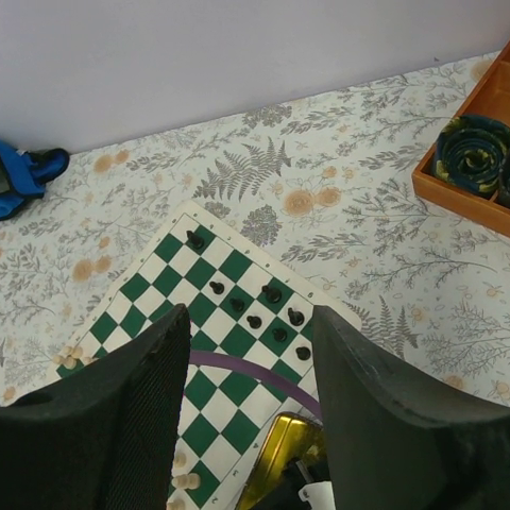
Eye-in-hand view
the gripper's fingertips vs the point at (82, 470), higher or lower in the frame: higher
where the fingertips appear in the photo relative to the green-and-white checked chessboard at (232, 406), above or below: above
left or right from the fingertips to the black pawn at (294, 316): right
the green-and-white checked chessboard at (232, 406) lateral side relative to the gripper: left
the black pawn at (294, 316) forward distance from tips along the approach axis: 22.0 cm
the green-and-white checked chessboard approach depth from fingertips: 13.2 cm
